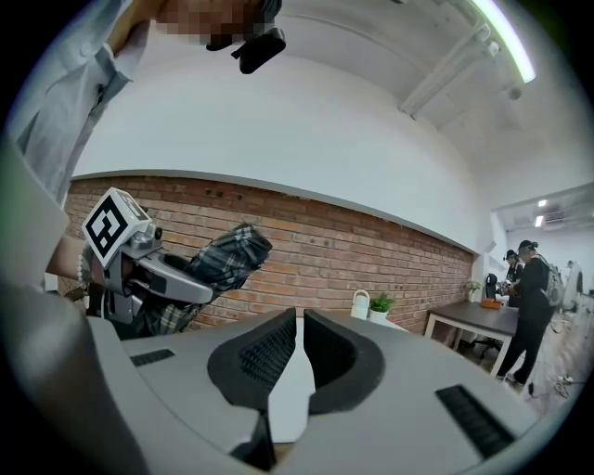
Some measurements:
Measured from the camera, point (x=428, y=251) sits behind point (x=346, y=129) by 18.4 cm.
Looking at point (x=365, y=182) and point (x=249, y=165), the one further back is point (x=365, y=182).
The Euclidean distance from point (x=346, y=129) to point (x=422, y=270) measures 130.5 cm.
